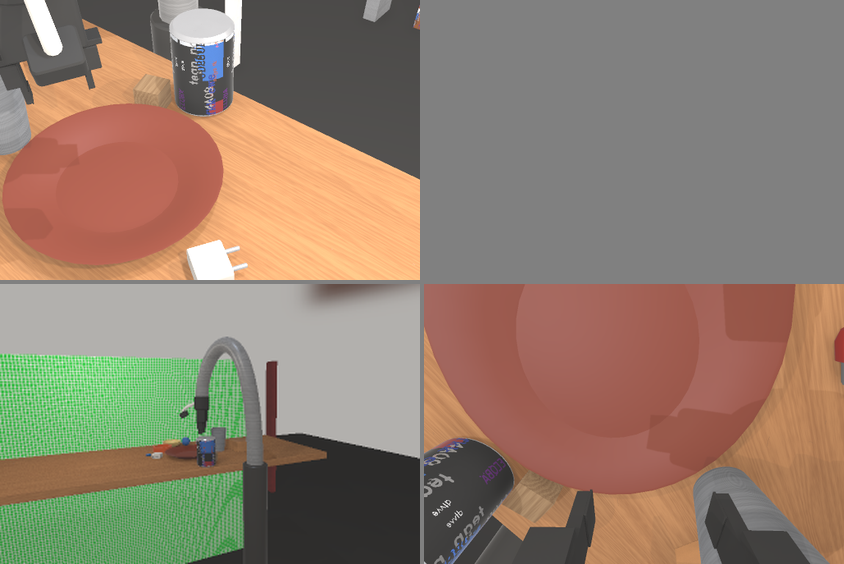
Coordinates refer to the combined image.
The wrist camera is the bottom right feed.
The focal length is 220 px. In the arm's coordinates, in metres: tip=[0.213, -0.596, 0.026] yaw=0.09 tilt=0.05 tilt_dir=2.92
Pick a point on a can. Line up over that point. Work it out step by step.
Can: at (444, 510)
Going straight down, the gripper lands at: (648, 427)
Offset right in the image ~ -0.135 m
Offset up in the image ~ -0.034 m
Image right, in the arm's axes = (cos(yaw), sin(yaw)) = (cos(0.09), sin(0.09)) = (0.996, 0.090)
Image up, in the arm's axes = (-sin(yaw), cos(yaw)) = (-0.090, 0.996)
Move = offset right * image right + offset up * image up = -0.135 * (0.996, 0.090) + (-0.034) * (-0.090, 0.996) = (-0.131, -0.046) m
New position = tip + move = (0.213, -0.596) + (-0.131, -0.046) = (0.082, -0.642) m
Distance to move = sqrt((-0.131)**2 + (-0.046)**2) = 0.139 m
Lined up to begin with (within 0.02 m)? 0.139 >= 0.02, so no
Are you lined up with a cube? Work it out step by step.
Cube: at (532, 496)
Going straight down, the gripper lands at: (648, 427)
Offset right in the image ~ -0.096 m
Offset up in the image ~ -0.055 m
Image right, in the arm's axes = (cos(yaw), sin(yaw)) = (cos(0.09), sin(0.09)) = (0.996, 0.090)
Image up, in the arm's axes = (-sin(yaw), cos(yaw)) = (-0.090, 0.996)
Move = offset right * image right + offset up * image up = -0.096 * (0.996, 0.090) + (-0.055) * (-0.090, 0.996) = (-0.091, -0.063) m
New position = tip + move = (0.213, -0.596) + (-0.091, -0.063) = (0.122, -0.659) m
Distance to move = sqrt((-0.091)**2 + (-0.063)**2) = 0.111 m
Lined up (within 0.02 m)? 0.111 >= 0.02, so no
